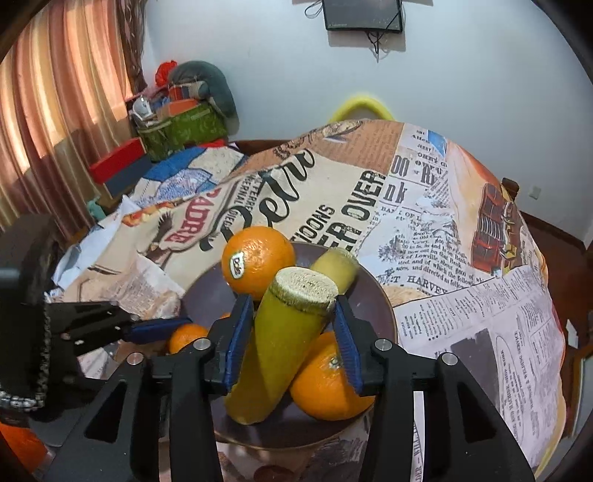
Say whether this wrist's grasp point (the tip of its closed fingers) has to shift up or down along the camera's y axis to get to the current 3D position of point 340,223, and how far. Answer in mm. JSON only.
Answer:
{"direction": "up", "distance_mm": 67}

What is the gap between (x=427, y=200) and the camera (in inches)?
12.25

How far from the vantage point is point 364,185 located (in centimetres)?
34.9

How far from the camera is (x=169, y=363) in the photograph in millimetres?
66

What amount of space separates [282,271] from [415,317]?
0.439 feet

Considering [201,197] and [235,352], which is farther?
[201,197]

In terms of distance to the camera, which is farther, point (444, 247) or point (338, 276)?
point (444, 247)

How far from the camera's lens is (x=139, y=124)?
49.22 inches

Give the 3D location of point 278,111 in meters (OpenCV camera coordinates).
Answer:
(-0.068, -0.868, 1.302)

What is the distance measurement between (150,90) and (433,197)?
1.982 meters

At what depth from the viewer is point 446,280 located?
19.9cm

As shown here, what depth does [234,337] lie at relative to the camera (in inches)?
3.20

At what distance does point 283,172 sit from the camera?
362mm

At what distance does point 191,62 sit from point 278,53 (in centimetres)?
60.9

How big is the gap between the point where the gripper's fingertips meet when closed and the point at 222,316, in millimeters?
99

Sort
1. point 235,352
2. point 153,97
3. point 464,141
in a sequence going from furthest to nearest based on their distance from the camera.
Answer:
1. point 153,97
2. point 464,141
3. point 235,352

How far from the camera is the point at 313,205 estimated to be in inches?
12.82

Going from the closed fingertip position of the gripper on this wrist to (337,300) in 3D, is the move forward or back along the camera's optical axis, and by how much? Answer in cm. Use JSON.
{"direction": "back", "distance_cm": 1.9}

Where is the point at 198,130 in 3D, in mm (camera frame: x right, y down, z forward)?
(-600, -759, 1286)

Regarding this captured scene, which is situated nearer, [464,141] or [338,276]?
[338,276]

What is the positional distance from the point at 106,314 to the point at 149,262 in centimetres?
12.1

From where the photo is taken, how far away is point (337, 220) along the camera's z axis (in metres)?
0.303

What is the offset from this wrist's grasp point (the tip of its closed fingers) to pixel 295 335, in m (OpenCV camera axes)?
(0.002, 0.007, -0.022)

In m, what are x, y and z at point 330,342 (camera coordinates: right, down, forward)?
(0.025, 0.059, 0.132)

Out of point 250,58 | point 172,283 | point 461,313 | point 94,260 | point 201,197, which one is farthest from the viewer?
point 250,58

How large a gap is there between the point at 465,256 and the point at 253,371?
266 millimetres

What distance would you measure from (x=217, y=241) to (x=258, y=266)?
0.359 ft
